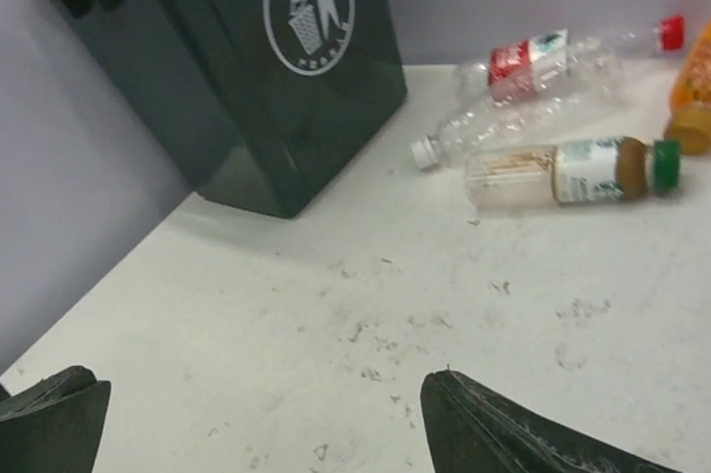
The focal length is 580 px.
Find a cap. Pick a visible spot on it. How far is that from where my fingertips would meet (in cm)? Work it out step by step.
Where the fingertips would meet: at (261, 378), depth: about 14.9 cm
Cap: at (667, 148), depth: about 46.1 cm
Ahead = object depth - fingertip depth = 46.1 - 14.9 = 31.2 cm
Right of the fingertips: about 31.8 cm
Down from the fingertips: about -14.6 cm
Distance = sqrt(ahead^2 + right^2 + down^2) = sqrt(31.2^2 + 31.8^2 + (-14.6)^2) = 46.9 cm
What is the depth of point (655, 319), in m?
0.41
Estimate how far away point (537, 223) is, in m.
0.53
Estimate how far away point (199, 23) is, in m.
0.53
